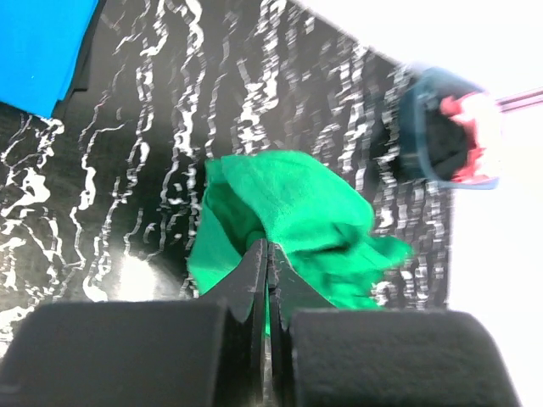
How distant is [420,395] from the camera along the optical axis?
0.029 meters

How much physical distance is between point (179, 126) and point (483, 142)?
67.2cm

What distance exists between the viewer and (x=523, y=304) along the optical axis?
0.747m

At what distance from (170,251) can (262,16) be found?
413mm

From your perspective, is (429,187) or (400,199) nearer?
(400,199)

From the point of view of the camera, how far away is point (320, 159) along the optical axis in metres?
0.606

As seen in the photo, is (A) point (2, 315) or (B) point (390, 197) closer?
(A) point (2, 315)

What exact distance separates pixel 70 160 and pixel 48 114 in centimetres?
5.5

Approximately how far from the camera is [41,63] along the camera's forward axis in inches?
14.15

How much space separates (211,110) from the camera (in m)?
0.494

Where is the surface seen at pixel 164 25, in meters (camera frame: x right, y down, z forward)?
(-0.153, -0.254, 0.461)

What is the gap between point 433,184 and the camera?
80.0cm

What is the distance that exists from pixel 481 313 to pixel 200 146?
2.596 feet

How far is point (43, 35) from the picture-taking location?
1.181 ft

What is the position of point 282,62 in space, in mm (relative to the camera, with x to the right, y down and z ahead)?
(16, -250, 570)

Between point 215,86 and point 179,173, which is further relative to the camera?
point 215,86

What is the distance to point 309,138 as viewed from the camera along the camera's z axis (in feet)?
1.953
